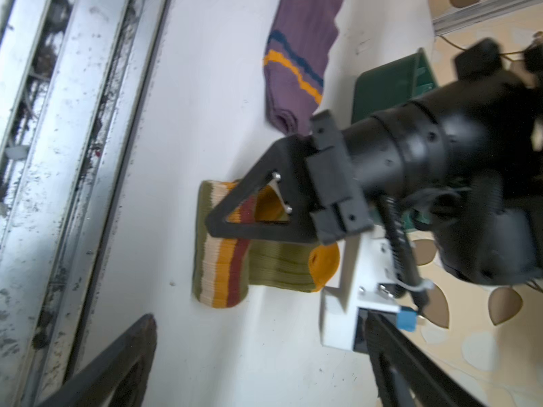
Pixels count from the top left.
The gripper should point straight at the sock located at (305, 31). How far must it move in each in-plane direction (cm)? Number only. Count left and down as positive.
=> (-5, -13)
How far forward is the sock located at (305, 31), measured from the fingertips along where the gripper points (cm)? Number only.
=> 23
